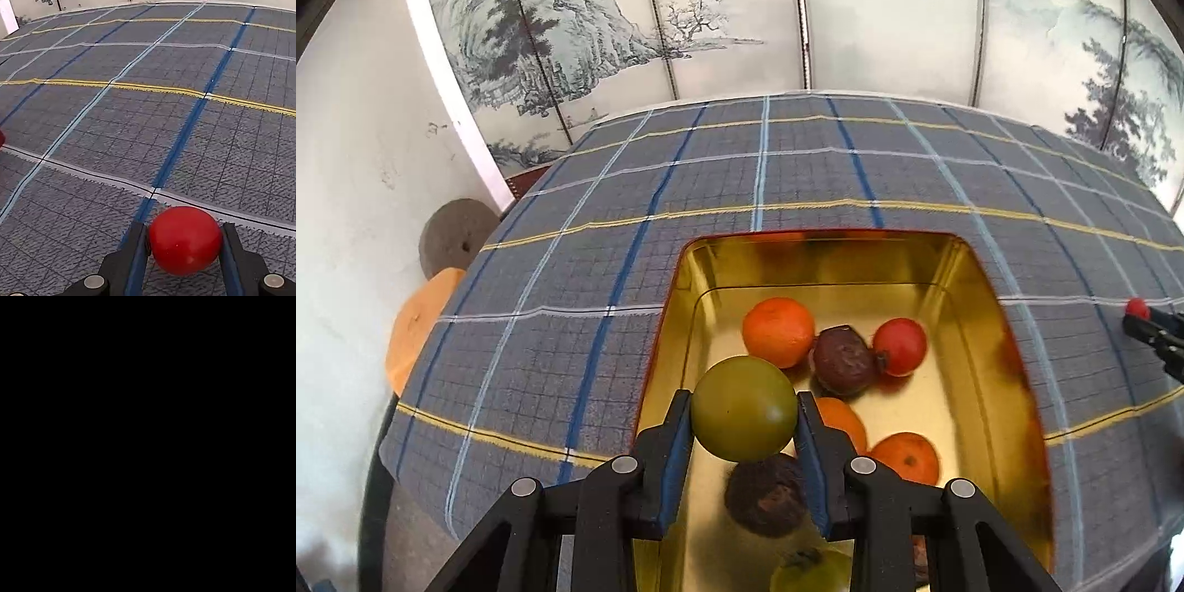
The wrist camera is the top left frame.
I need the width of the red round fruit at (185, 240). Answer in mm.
29 mm
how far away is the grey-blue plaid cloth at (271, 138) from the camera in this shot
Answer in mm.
186 mm
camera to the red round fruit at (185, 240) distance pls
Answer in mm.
100 mm
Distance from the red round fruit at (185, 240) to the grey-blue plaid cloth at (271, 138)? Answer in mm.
117 mm
